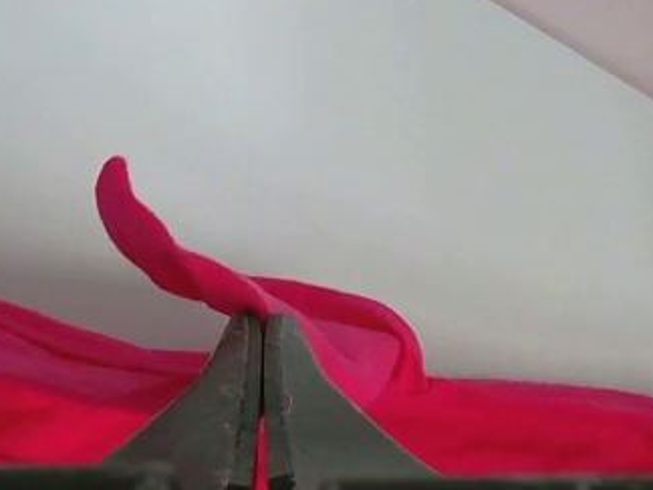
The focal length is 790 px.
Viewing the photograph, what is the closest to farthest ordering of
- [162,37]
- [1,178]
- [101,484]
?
1. [101,484]
2. [1,178]
3. [162,37]

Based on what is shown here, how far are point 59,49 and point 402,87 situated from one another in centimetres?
20.8

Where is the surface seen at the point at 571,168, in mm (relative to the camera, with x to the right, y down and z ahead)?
(165, -53, 549)

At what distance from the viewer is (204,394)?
0.336ft

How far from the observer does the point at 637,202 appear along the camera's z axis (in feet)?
1.939

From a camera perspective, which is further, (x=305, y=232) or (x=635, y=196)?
(x=635, y=196)

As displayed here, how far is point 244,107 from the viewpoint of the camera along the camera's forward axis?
1.268 feet

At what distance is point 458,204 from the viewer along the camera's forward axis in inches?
18.31

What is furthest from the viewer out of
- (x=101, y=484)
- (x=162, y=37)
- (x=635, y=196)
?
(x=635, y=196)

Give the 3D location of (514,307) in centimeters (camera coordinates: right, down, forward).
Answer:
(10.8, 3.5, 46.8)

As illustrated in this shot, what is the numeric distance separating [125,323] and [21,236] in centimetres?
5.3

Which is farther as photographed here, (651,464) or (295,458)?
(651,464)

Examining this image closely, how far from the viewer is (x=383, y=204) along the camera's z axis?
427 millimetres

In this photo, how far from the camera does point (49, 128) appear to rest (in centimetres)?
31.8

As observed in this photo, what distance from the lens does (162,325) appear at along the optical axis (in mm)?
323

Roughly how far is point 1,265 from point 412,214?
227 millimetres

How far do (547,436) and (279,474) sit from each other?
336mm

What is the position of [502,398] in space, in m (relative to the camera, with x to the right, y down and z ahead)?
(0.081, 0.070, 0.375)

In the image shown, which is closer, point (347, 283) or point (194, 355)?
point (194, 355)

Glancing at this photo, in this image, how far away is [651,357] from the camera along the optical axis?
542 millimetres

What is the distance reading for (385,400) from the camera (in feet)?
1.099

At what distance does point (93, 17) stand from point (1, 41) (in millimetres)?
47

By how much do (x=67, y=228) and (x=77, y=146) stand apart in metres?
0.038
